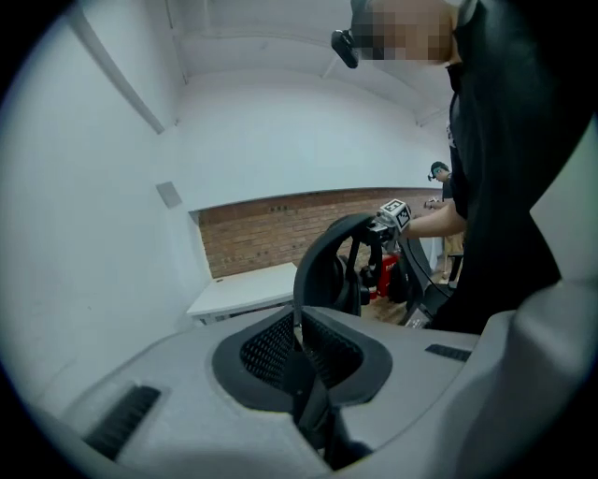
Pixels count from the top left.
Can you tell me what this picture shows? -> It is a fisheye view of a room with white walls and a brick section, where a person in dark clothes reaches toward a black chair while someone else stands in the background.
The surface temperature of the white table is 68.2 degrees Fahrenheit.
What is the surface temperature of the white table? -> The white table's surface temperature is 68.2 degrees Fahrenheit.
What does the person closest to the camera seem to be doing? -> Handling a chair with grippers
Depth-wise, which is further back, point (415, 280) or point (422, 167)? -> point (422, 167)
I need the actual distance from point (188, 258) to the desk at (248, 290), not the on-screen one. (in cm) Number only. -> 61.3
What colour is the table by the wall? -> The table is white.
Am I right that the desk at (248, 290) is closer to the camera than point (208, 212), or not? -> yes
